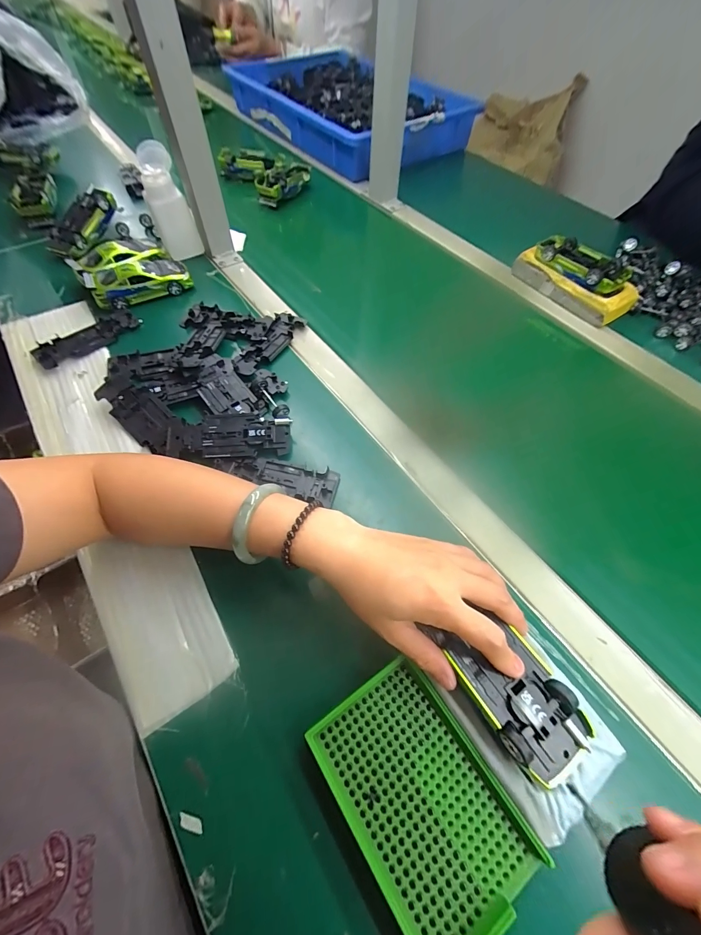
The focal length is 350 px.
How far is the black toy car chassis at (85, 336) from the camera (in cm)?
45.7
